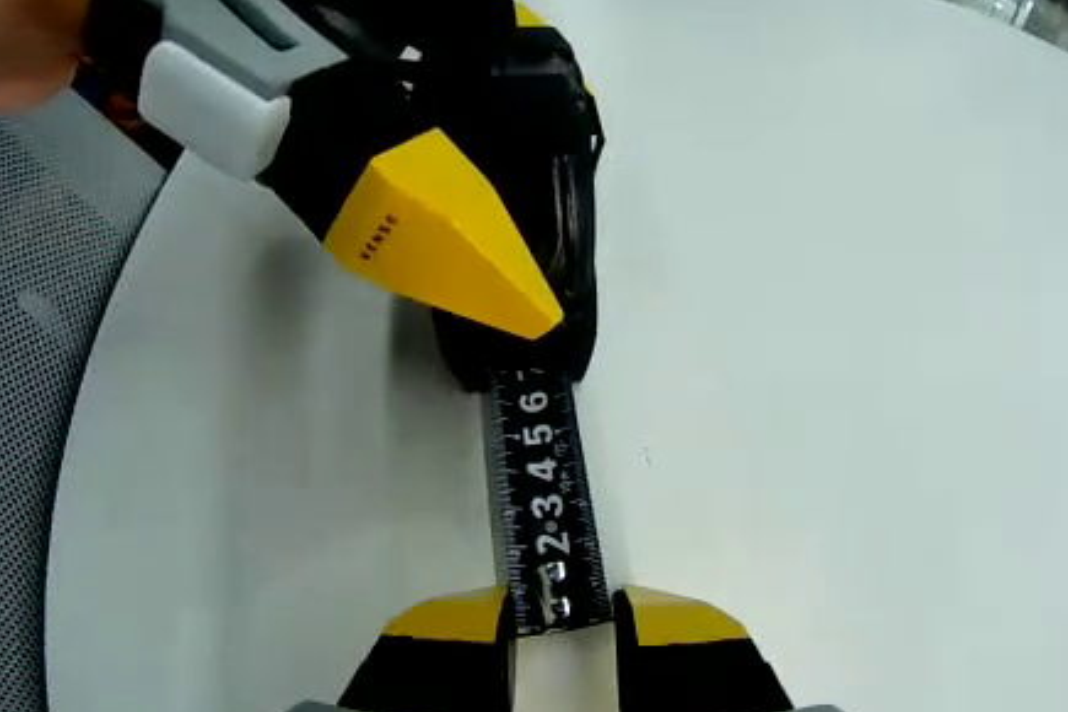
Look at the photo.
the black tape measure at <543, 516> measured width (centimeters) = 2.4
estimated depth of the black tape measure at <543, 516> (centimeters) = 12.0
